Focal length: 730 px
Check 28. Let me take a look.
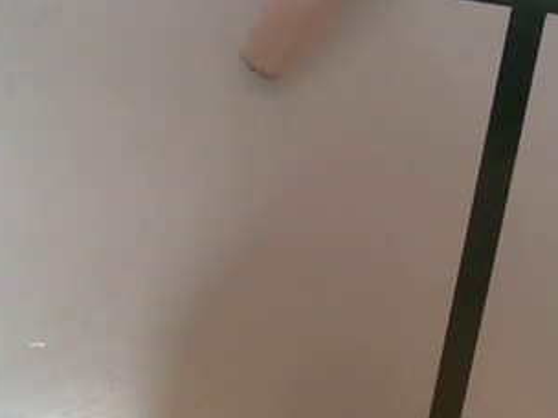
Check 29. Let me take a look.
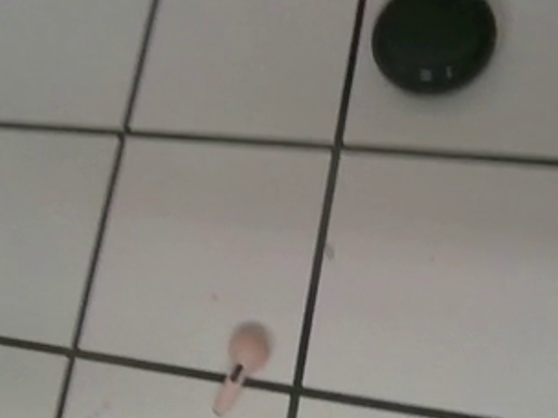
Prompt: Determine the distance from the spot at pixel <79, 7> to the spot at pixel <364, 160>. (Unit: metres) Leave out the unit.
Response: 0.166

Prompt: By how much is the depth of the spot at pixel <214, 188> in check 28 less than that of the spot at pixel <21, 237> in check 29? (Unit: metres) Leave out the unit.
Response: 0.247

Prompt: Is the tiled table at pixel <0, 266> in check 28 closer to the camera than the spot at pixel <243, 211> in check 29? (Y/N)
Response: Y.

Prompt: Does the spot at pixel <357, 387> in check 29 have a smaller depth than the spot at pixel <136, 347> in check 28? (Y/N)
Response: N.

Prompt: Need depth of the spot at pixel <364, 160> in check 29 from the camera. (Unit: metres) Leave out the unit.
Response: 0.296

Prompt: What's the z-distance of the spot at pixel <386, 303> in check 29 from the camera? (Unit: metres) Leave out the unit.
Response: 0.276

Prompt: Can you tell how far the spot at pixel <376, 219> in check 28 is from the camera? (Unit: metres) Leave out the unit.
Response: 0.085

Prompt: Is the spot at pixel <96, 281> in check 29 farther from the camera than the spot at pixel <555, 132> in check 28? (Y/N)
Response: Y.

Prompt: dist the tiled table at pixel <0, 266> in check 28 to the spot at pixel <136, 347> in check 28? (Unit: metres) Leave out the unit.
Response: 0.019

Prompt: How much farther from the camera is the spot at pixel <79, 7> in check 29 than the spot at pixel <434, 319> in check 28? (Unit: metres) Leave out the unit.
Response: 0.276

